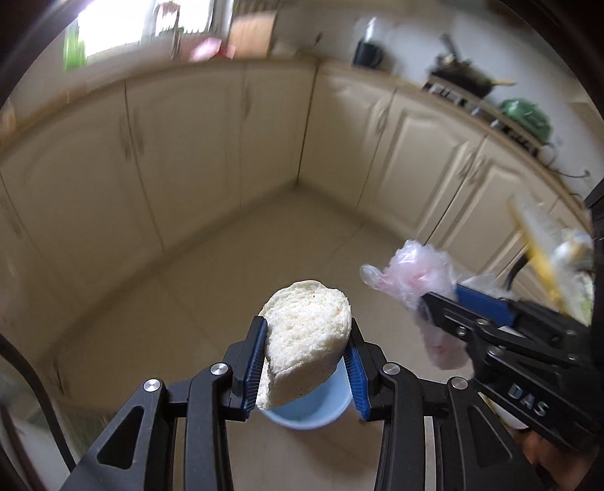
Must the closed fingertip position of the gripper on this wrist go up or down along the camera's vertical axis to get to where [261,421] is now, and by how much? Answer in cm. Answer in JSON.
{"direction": "down", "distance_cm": 43.6}

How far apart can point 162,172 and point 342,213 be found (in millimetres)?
980

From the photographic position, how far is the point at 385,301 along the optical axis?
98.7 cm

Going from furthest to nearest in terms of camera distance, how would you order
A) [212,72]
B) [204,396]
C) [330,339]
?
[212,72] → [330,339] → [204,396]

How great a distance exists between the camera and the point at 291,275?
1011 mm

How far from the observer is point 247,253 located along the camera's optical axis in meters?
1.046

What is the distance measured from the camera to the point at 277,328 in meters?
0.115

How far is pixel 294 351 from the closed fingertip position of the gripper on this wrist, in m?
0.028

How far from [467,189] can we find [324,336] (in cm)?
105.7

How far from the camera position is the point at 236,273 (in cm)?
96.8

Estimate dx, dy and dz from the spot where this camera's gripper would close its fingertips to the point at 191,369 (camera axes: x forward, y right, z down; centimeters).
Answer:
(54.5, -36.6, 31.3)

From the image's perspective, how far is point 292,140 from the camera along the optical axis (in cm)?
112.8

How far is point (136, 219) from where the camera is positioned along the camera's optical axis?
67.9 centimetres

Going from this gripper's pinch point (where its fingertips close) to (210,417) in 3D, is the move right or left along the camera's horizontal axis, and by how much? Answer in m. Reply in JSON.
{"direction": "left", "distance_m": 0.026}

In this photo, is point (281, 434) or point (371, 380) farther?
point (281, 434)

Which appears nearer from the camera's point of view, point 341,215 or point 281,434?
point 281,434

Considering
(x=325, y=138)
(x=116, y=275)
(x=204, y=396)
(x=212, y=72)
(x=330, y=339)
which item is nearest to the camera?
(x=204, y=396)

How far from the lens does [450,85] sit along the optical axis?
0.687 m

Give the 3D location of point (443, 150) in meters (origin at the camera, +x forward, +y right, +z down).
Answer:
(0.794, 0.589, -0.474)

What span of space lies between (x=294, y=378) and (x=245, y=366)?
0.101 ft

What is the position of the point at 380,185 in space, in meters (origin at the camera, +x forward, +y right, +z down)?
(1.096, 0.384, -0.388)

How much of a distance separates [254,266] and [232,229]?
25.5 centimetres

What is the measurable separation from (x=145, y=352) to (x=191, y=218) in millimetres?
567

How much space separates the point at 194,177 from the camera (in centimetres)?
80.4

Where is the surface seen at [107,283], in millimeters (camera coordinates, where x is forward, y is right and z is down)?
(684, -744, 71)

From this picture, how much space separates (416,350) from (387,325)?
0.162 metres
